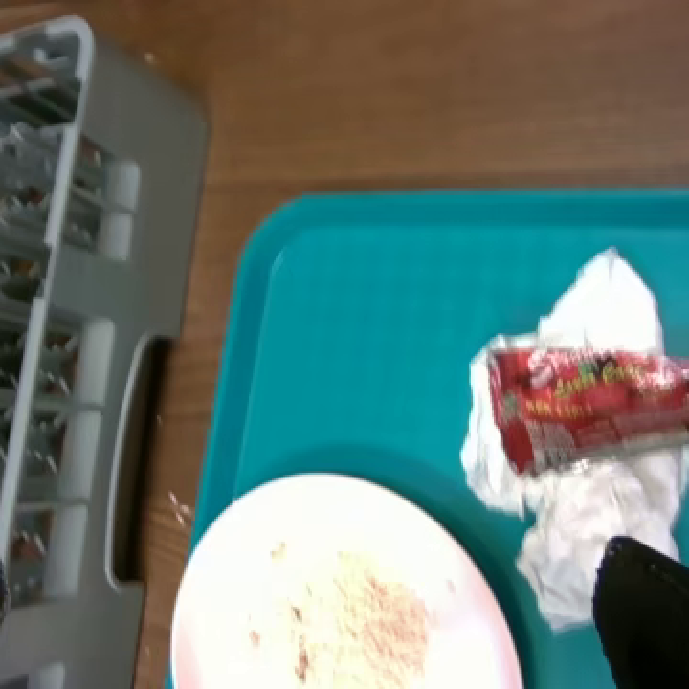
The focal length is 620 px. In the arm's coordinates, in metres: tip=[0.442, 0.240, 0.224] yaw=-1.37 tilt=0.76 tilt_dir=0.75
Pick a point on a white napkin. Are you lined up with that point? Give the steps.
White napkin: at (598, 504)
Where the gripper would land, going straight down: (505, 504)
Offset right in the picture: about 0.037 m
Offset up in the picture: about 0.002 m
Picture right, in the arm's axes = (cos(yaw), sin(yaw)) = (cos(-1.37), sin(-1.37)) = (0.199, -0.980)
Picture up, in the arm's axes = (-sin(yaw), cos(yaw)) = (0.980, 0.199)
Move = offset right * picture right + offset up * picture up = 0.037 * (0.199, -0.980) + 0.002 * (0.980, 0.199) = (0.009, -0.036) m
New position = tip + move = (0.442, 0.240) + (0.009, -0.036) = (0.451, 0.204) m
Length of the move = sqrt(0.009^2 + (-0.036)^2) = 0.037 m
Lined up (within 0.02 m)? 0.037 >= 0.02, so no
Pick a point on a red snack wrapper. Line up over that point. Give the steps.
Red snack wrapper: at (580, 399)
Where the gripper would land, going straight down: (505, 504)
Offset right in the picture: about 0.034 m
Offset up in the picture: about 0.043 m
Picture right, in the arm's axes = (cos(yaw), sin(yaw)) = (cos(-1.37), sin(-1.37)) = (0.199, -0.980)
Picture up, in the arm's axes = (-sin(yaw), cos(yaw)) = (0.980, 0.199)
Move = offset right * picture right + offset up * picture up = 0.034 * (0.199, -0.980) + 0.043 * (0.980, 0.199) = (0.049, -0.025) m
New position = tip + move = (0.442, 0.240) + (0.049, -0.025) = (0.491, 0.215) m
Length of the move = sqrt(0.049^2 + (-0.025)^2) = 0.055 m
Lined up before moving (within 0.02 m)? 0.055 >= 0.02, so no
